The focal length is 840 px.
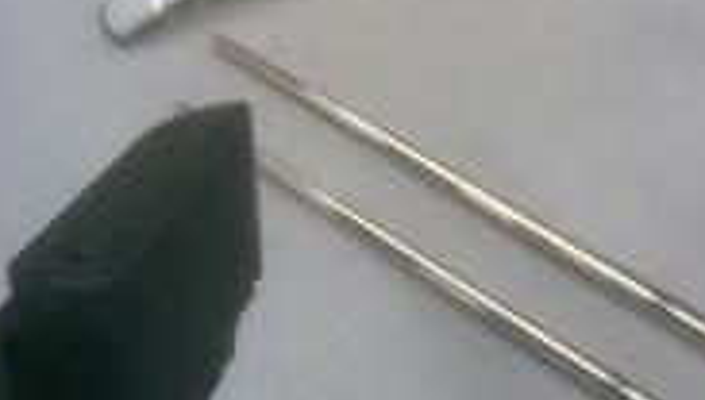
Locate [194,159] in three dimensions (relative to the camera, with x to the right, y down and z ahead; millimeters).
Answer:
(-15, -4, 86)

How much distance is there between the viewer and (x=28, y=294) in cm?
6.9

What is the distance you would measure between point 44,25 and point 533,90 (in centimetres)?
13.1

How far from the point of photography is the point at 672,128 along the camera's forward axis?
20.0 cm

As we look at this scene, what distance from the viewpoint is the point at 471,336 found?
18.6cm

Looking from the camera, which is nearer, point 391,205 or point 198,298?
point 198,298

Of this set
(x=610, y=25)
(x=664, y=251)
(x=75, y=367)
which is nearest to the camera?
(x=75, y=367)

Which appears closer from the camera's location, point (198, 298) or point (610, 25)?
point (198, 298)

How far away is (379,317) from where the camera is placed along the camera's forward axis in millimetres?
190

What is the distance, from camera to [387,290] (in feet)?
0.63

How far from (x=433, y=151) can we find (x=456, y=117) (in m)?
0.01

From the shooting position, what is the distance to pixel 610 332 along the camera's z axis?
0.18 meters

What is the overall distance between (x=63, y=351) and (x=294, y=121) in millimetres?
146

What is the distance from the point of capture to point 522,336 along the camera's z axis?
18.4cm

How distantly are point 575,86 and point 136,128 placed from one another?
0.11m

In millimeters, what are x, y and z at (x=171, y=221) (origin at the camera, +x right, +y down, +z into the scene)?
(-16, 2, 78)

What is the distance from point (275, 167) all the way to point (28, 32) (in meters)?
0.08

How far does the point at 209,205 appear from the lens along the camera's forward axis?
0.285 ft

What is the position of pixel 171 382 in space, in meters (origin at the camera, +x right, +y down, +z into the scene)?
(-0.016, 0.016, 0.080)

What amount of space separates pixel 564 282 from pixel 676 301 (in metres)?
0.03

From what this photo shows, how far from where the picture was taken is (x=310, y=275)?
7.71 inches

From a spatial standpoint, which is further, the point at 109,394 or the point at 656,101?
the point at 656,101

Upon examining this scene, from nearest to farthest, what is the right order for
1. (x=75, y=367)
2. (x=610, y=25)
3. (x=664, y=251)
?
(x=75, y=367)
(x=664, y=251)
(x=610, y=25)
